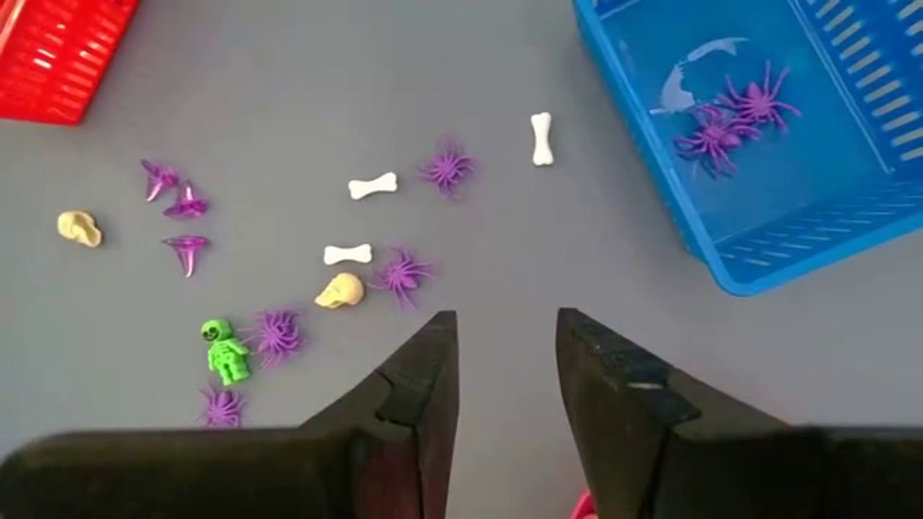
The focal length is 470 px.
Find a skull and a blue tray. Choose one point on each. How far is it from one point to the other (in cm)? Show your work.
Skull: pixel (339, 293), depth ≈ 22.8 cm
Blue tray: pixel (808, 216), depth ≈ 19.5 cm
Offset across the image ≈ 20.6 cm
Depth offset = 22.8 − 19.5 = 3.3 cm
Distance = √(offset across the image² + depth offset²) = √(20.6² + 3.3²) = 20.9 cm
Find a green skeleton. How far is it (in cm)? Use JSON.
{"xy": [224, 351], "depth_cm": 23.9}
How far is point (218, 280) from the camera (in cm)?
25.3
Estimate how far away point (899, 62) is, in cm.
17.7
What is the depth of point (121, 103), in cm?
27.2
